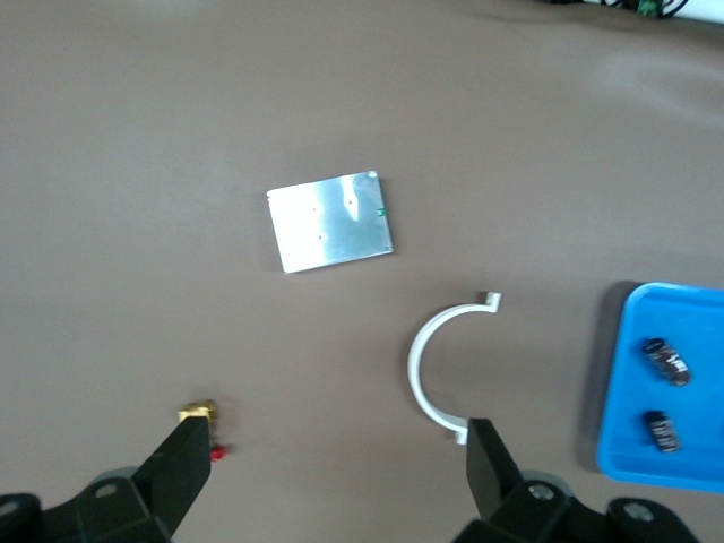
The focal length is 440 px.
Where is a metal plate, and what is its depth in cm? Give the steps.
Location: (330, 221)
Edge pixels: (275, 233), (386, 210)
Size in pixels = √((386 - 275)² + (233 - 210)²) = 113 px
Real size ≈ 13.3 cm
Depth = focal length × real size / size in pixels = 440 × 13.3 / 113 = 51.8 cm
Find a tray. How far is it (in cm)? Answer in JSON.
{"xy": [628, 380], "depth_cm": 58.4}
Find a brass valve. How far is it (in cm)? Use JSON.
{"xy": [199, 407], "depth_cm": 54.9}
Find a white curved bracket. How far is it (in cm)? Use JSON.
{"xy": [415, 368], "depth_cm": 55.1}
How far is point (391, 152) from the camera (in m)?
0.551
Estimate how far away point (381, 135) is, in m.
0.549
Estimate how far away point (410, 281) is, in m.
0.565
